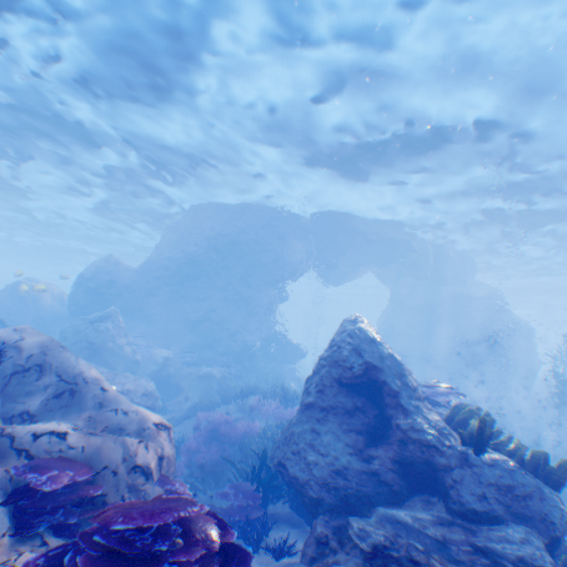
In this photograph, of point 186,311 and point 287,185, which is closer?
point 287,185

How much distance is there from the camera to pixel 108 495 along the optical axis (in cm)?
520

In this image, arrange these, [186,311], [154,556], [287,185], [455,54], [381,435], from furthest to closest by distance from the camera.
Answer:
[186,311], [287,185], [455,54], [381,435], [154,556]

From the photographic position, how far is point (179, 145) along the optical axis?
18.3 m

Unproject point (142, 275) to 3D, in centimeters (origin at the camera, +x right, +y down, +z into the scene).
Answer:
(-847, -48, 2338)

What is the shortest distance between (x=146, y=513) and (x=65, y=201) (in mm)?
29145

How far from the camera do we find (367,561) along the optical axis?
478cm

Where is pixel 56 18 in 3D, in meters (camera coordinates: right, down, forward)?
(-6.67, -7.78, 11.40)

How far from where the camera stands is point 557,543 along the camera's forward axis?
572 cm

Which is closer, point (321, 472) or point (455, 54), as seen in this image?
point (321, 472)

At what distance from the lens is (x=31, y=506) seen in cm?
448

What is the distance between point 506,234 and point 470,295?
4654mm

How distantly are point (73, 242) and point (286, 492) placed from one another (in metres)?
39.4

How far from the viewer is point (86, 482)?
508 cm

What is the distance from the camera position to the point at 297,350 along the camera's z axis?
2631cm

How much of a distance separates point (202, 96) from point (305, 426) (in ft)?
40.4

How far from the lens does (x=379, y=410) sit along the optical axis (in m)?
7.51

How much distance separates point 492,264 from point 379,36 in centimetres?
2678

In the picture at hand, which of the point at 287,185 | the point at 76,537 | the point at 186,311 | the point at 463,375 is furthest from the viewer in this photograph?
the point at 463,375

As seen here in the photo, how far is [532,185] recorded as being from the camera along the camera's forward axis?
19.5 metres

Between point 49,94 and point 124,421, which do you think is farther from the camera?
point 49,94

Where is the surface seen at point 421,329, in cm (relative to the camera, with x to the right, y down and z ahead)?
(1004, 338, 3019)

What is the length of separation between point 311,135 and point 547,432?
66.7 ft
